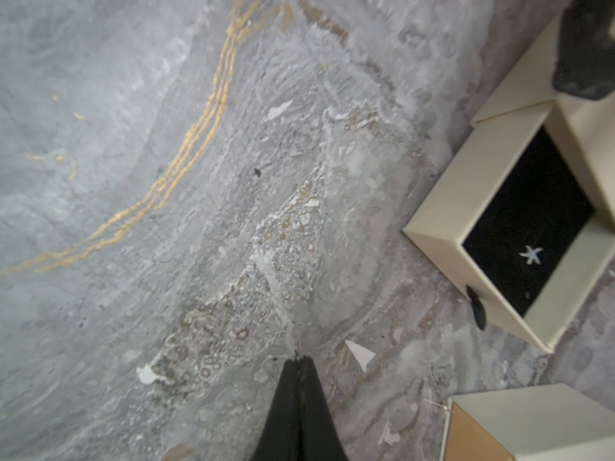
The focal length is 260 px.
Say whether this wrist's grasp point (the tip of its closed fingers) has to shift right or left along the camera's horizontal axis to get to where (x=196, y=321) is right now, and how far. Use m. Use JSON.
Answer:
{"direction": "left", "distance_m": 0.043}

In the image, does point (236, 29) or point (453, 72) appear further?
point (453, 72)

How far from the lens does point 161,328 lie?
0.101 meters

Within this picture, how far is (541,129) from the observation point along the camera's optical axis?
0.117m

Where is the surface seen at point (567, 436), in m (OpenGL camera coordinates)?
(0.126, -0.093, -0.130)

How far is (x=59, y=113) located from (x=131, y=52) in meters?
0.031

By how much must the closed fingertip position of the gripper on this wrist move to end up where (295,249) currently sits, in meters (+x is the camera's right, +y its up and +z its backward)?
(-0.004, 0.042, -0.017)

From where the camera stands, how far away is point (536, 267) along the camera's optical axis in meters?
0.128

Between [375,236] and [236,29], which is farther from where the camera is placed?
[375,236]

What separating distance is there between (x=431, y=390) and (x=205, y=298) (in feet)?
0.427

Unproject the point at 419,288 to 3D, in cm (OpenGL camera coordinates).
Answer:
(5.7, -2.8, -13.4)

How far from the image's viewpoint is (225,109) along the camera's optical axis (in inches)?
3.88

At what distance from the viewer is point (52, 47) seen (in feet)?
0.268

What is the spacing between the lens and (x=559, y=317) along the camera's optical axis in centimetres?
12.0

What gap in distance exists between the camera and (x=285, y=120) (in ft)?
0.346

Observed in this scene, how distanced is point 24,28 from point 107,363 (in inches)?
4.36

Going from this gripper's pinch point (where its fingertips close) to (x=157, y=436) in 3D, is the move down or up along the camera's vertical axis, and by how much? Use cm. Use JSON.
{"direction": "down", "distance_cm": 3.0}

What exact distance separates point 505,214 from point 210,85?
13.8cm

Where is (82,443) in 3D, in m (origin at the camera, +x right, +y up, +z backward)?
(-0.087, -0.077, -0.098)

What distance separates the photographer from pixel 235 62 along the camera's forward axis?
98mm

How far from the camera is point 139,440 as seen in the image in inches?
4.10

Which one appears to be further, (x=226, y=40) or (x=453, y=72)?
(x=453, y=72)

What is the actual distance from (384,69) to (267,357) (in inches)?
5.16

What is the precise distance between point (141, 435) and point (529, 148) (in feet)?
0.667

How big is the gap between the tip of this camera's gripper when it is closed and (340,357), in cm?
3.6
